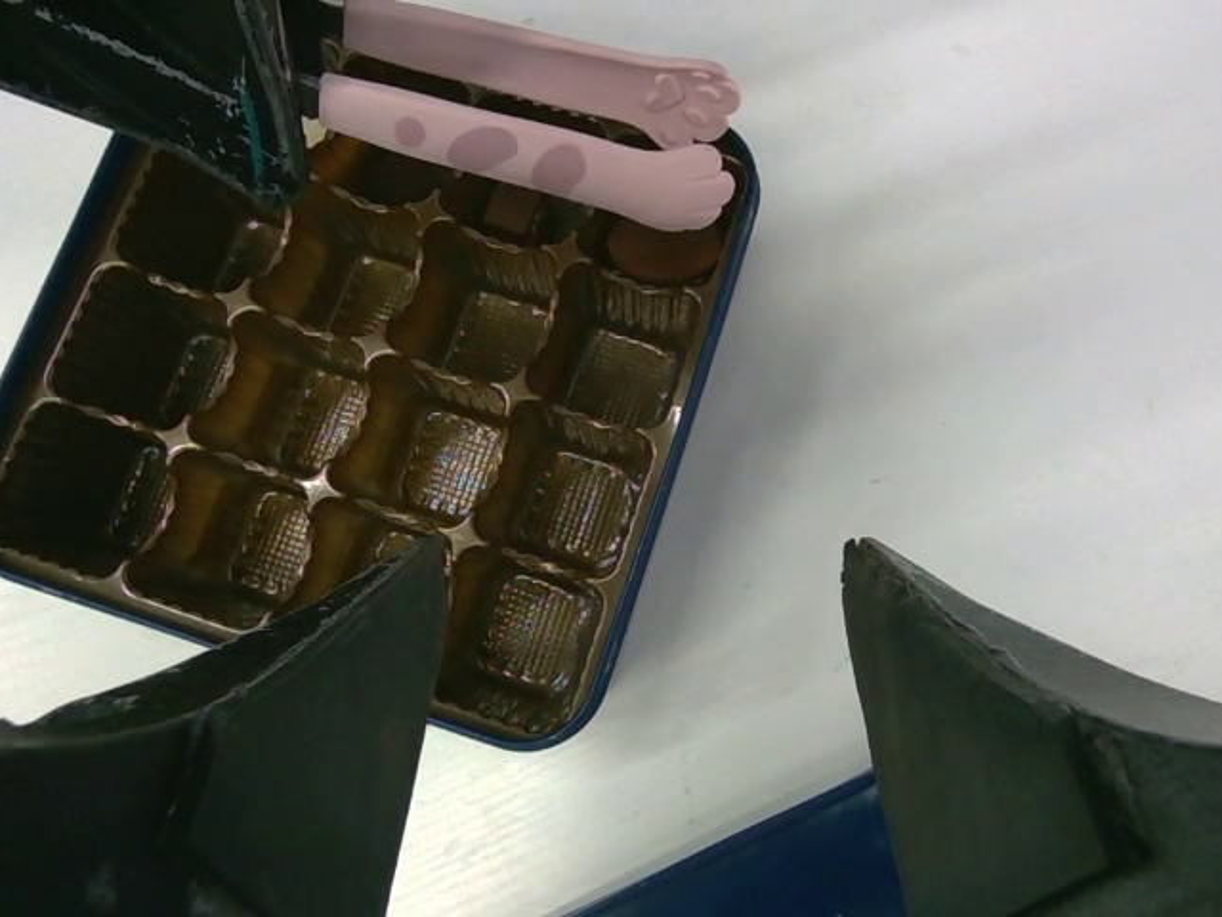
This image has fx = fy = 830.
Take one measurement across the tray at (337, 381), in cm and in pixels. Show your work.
Physical span: about 18.5 cm
Edges: (60, 254), (676, 460)
Span in pixels = sqrt((676 - 60)^2 + (460 - 254)^2) = 650 px
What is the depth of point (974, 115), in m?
0.297
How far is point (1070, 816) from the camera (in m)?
0.069
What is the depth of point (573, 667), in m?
0.257
